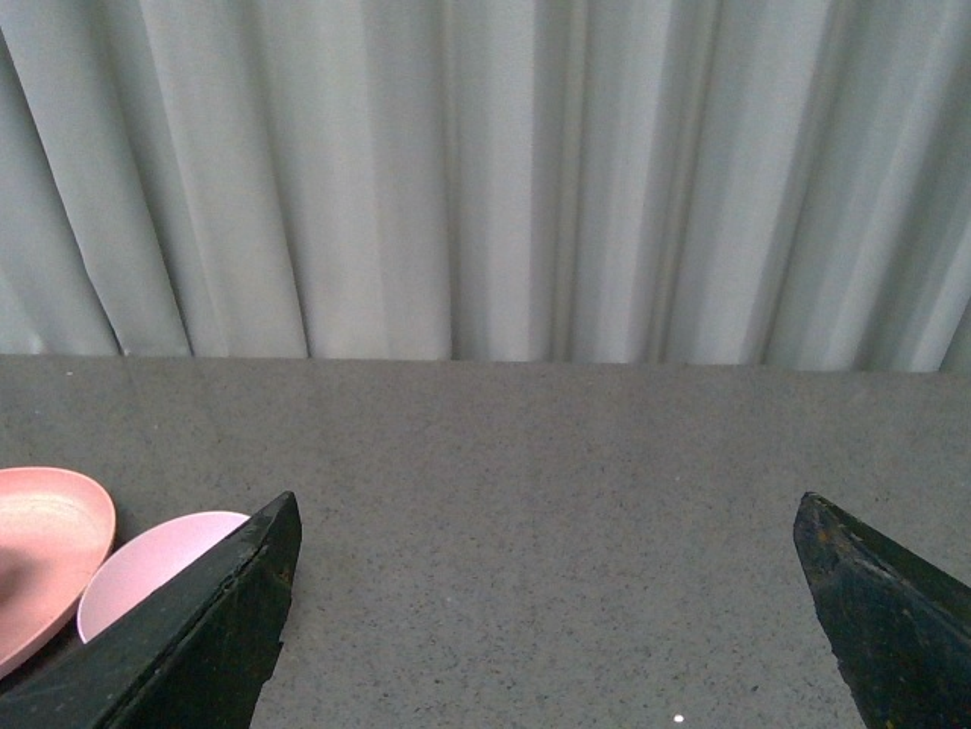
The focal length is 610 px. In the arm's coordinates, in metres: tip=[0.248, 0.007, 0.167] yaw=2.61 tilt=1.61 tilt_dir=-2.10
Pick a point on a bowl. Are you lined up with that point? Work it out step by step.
Bowl: at (153, 570)
Spot straight below the gripper: below the picture
Gap right in the picture ~ -0.249 m
Gap up in the picture ~ 0.226 m
Picture right, in the arm's axes = (cos(yaw), sin(yaw)) = (cos(2.61), sin(2.61)) = (-0.862, 0.507)
Picture up, in the arm's axes = (-sin(yaw), cos(yaw)) = (-0.507, -0.862)
Move = gap right * picture right + gap up * picture up = -0.249 * (-0.862, 0.507) + 0.226 * (-0.507, -0.862) = (0.100, -0.321) m
Goal = tip + move = (0.248, 0.007) + (0.100, -0.321) = (0.348, -0.314) m
Distance to move = sqrt(0.100**2 + (-0.321)**2) = 0.336 m
Lined up (within 0.02 m)? 0.336 >= 0.02, so no
